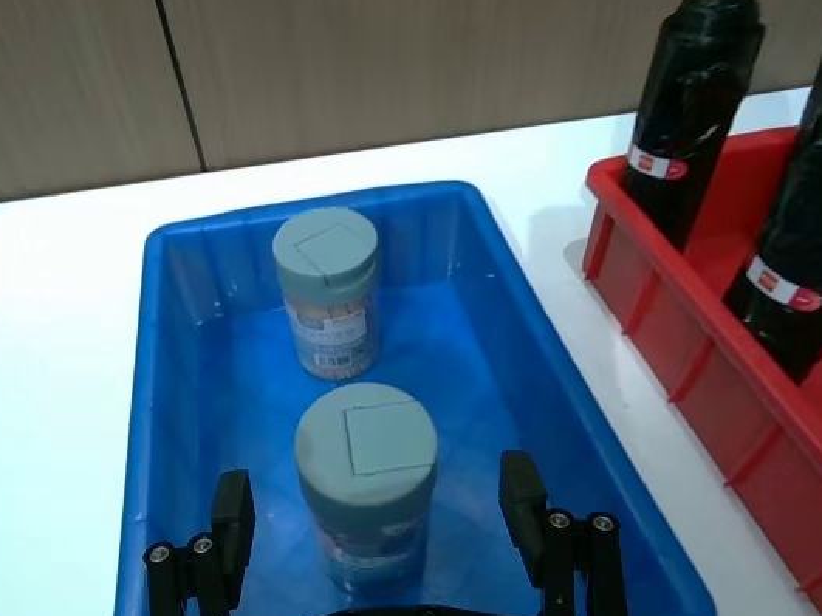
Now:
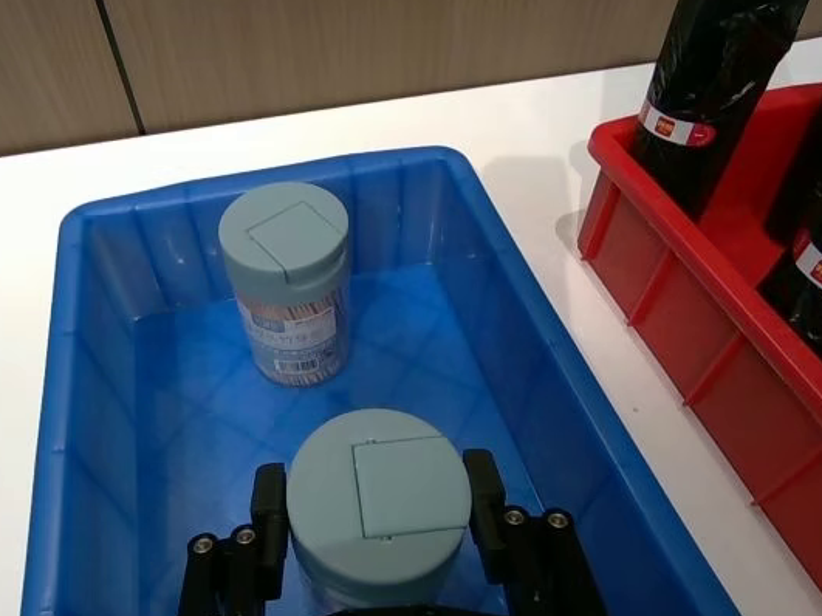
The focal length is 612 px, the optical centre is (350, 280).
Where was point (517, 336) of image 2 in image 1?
[516, 335]
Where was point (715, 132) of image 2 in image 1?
[688, 167]
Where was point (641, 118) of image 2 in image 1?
[628, 156]
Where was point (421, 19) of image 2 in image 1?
[447, 72]
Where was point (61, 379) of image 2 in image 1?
[150, 356]
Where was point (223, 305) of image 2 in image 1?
[274, 313]
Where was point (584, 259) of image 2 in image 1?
[587, 279]
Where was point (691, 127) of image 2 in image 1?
[667, 163]
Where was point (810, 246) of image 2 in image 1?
[756, 259]
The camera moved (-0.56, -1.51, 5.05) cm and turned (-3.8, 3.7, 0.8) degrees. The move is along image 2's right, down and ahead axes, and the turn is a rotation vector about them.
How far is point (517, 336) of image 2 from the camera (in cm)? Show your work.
Match in image 1: (516, 335)
Lens distortion: small
With the camera's turn undone = (516, 335) rotated by (3.8, -3.7, -0.8) degrees = (474, 292)
Disparity in y = 292 - 336 = -44 px
Pixels from centre = 292 - 280 = 12 px
Depth = (focal length * move down - pixels from centre * move ahead) / disparity = (612 * (-1.51) - 12 * 5.05) / (-44) = (-924.12 - 60.6) / (-44) = -984.72 / (-44) = 22.4 cm
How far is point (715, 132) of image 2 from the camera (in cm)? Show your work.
Match in image 1: (688, 167)
Lens distortion: small
With the camera's turn undone = (688, 167) rotated by (3.8, -3.7, -0.8) degrees = (641, 124)
Disparity in x = 641 - 715 = -74 px
Pixels from centre = 641 - 350 = 291 px
Depth = (focal length * move right - pixels from centre * move ahead) / disparity = (612 * (-0.56) - 291 * 5.05) / (-74) = (-342.72 - 1469.55) / (-74) = -1812.27 / (-74) = 24.5 cm
